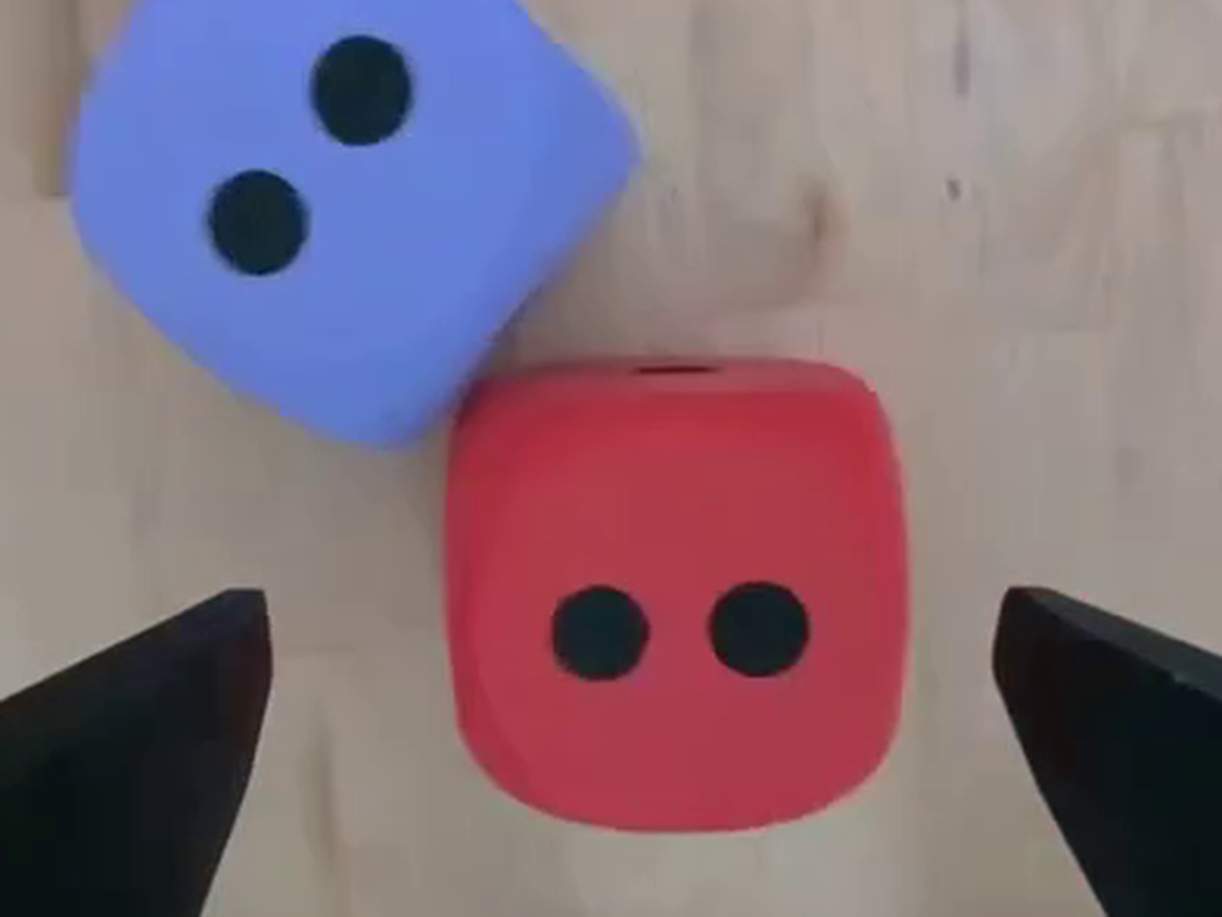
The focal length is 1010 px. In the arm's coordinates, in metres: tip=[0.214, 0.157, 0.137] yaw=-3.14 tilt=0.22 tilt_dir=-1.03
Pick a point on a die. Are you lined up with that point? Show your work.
Die: at (352, 147)
Where the gripper would land: (634, 521)
Error right in the picture ~ -0.046 m
Error up in the picture ~ 0.059 m
Picture right, in the arm's axes = (cos(yaw), sin(yaw)) = (cos(-3.14), sin(-3.14)) = (-1.000, -0.002)
Picture up, in the arm's axes = (-sin(yaw), cos(yaw)) = (0.002, -1.000)
Move = error right * picture right + error up * picture up = -0.046 * (-1.000, -0.002) + 0.059 * (0.002, -1.000) = (0.046, -0.059) m
Goal = tip + move = (0.214, 0.157) + (0.046, -0.059) = (0.260, 0.098) m
Length of the move = sqrt(0.046**2 + (-0.059)**2) = 0.075 m
Lined up (within 0.02 m)? 0.075 >= 0.02, so no
